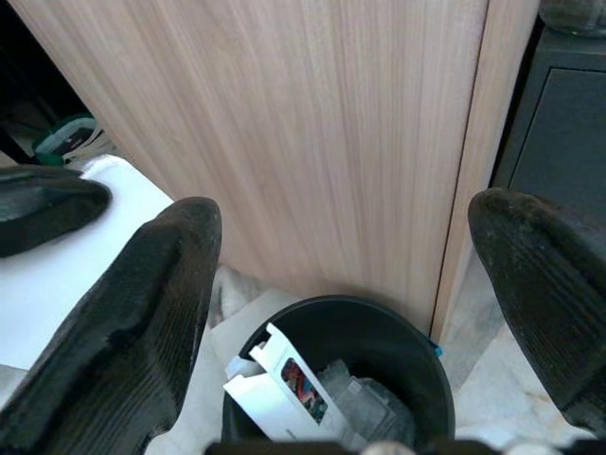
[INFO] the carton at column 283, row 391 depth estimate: 514 mm.
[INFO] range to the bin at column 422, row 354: 484 mm.
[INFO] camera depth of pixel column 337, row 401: 620 mm.
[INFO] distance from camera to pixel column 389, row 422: 625 mm.
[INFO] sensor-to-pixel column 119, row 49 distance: 424 mm.
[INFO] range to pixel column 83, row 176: 170 mm.
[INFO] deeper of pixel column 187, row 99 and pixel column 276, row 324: Pixel column 276, row 324.
